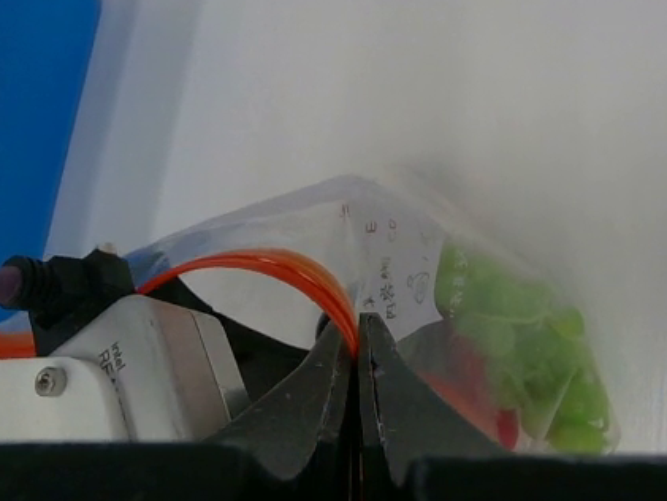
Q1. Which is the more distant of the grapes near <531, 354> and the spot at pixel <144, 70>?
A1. the spot at pixel <144, 70>

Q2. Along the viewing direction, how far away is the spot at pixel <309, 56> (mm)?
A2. 421 mm

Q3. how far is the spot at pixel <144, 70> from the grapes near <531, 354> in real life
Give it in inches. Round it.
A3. 13 in

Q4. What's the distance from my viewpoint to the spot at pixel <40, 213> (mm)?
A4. 459 mm

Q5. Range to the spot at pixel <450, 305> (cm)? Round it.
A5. 32 cm

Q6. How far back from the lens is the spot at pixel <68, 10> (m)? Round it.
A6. 0.45 m

